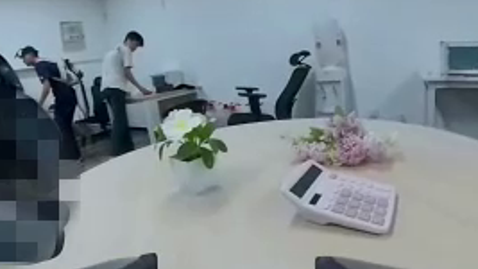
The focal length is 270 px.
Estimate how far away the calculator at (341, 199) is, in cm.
38.0
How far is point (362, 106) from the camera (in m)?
2.784
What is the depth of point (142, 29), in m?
4.537
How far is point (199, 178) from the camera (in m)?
0.490
